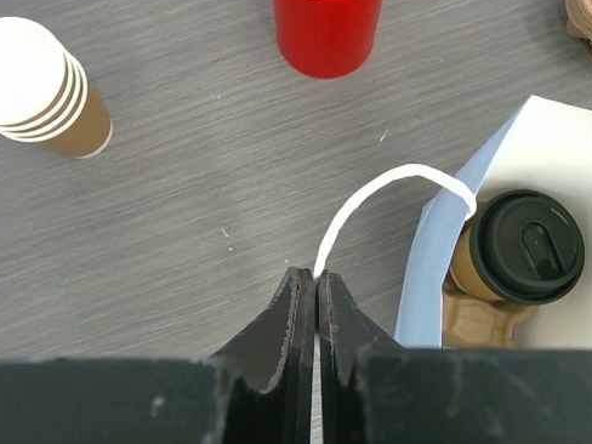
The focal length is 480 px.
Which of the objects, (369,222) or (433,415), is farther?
(369,222)

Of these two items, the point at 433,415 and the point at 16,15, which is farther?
the point at 16,15

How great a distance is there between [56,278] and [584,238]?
47.1 centimetres

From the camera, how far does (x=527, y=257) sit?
1.098 feet

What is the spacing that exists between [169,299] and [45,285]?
0.122m

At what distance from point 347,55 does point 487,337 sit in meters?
0.297

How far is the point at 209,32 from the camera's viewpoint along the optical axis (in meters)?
0.520

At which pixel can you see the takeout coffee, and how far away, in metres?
(518, 251), 0.336 metres

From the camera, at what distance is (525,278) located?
1.086ft

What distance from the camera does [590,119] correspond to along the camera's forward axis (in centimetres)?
23.5

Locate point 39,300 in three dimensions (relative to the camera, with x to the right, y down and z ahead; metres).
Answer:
(-0.248, 0.076, 0.474)

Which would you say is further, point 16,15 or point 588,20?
point 16,15

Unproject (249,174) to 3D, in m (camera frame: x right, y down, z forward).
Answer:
(-0.047, -0.049, 0.489)

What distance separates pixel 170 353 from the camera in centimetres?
46.0

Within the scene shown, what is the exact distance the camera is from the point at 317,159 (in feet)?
1.606

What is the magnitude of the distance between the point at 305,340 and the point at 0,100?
377 mm

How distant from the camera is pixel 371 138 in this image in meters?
0.491

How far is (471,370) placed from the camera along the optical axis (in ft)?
0.108
